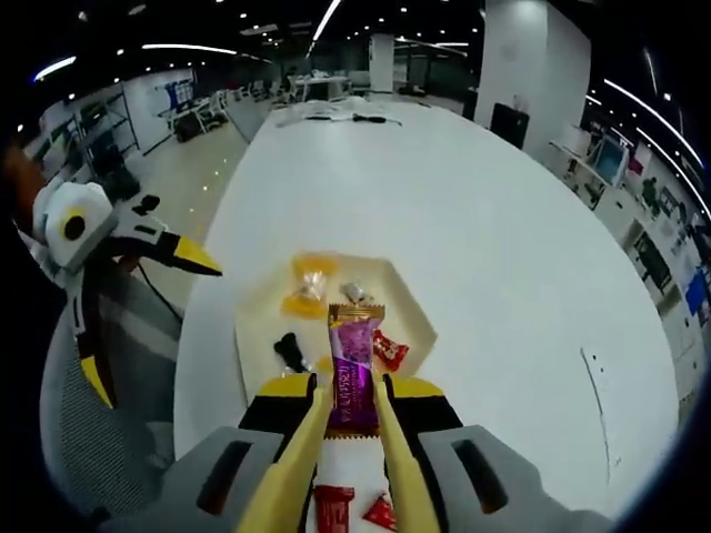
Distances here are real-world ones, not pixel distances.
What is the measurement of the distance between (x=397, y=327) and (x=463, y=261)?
163 mm

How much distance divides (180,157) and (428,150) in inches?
185.90

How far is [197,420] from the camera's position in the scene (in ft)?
0.60

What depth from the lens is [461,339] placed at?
25.4 centimetres

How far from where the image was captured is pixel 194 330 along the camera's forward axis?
258 millimetres

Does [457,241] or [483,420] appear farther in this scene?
[457,241]

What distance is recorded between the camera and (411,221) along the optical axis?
394mm

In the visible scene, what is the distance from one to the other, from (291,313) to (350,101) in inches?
50.94

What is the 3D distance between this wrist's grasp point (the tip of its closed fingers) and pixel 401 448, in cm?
7.4

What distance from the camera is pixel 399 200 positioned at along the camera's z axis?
0.44 m

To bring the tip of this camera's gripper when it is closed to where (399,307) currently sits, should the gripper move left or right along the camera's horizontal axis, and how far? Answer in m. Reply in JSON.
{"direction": "right", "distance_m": 0.045}

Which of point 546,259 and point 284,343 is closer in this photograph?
point 284,343

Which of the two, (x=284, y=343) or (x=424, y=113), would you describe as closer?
(x=284, y=343)

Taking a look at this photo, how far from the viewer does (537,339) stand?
243 millimetres

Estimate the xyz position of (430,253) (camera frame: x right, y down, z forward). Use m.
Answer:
(0.121, -0.027, 0.345)

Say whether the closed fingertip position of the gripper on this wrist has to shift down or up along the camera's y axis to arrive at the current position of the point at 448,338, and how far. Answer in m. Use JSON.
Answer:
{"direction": "down", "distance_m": 0.024}

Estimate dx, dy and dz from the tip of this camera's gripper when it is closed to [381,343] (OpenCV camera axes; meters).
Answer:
(0.020, 0.020, 0.107)

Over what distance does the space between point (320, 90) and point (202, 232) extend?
4190 mm

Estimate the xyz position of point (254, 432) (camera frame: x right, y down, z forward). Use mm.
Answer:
(-29, 49, 54)

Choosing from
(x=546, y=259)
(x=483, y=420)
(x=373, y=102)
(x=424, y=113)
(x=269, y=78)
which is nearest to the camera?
(x=483, y=420)

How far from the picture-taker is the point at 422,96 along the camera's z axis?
4099mm

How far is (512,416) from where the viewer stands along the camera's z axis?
182 millimetres

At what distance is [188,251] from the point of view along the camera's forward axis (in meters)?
0.17

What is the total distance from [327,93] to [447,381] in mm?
5491

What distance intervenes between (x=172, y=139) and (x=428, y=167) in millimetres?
7012

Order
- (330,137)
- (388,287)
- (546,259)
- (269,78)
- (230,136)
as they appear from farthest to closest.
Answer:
1. (269,78)
2. (230,136)
3. (330,137)
4. (546,259)
5. (388,287)

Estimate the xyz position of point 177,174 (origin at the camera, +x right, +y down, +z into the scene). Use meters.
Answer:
(-2.694, -1.496, 2.671)
